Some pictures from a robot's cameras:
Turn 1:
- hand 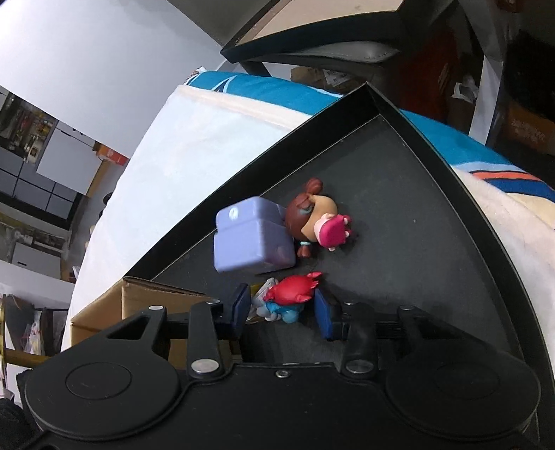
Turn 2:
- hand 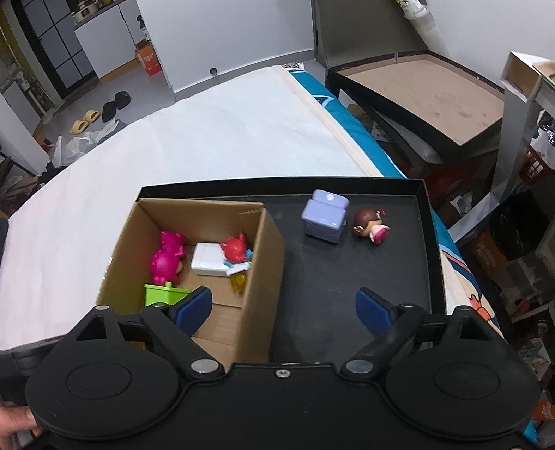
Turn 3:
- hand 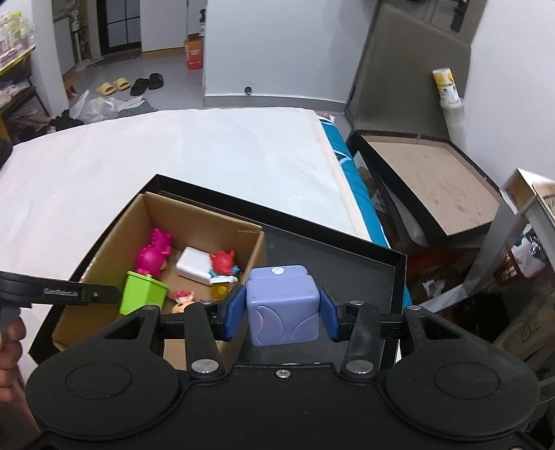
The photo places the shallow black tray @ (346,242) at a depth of 358 mm.
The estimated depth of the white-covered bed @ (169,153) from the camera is 472 mm.
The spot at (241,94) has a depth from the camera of 1458 mm.
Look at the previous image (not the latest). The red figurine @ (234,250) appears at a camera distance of 269 mm.
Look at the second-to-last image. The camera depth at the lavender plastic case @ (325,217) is 275 mm.
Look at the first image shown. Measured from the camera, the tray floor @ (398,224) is 150 mm away.
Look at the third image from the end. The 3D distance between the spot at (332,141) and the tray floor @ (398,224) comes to 83 mm.
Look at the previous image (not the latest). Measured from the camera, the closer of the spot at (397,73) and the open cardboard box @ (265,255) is the open cardboard box @ (265,255).
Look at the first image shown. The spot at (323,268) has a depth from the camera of 171 mm.
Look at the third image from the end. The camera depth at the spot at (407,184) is 153 mm.
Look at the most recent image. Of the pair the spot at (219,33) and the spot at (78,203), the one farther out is the spot at (219,33).
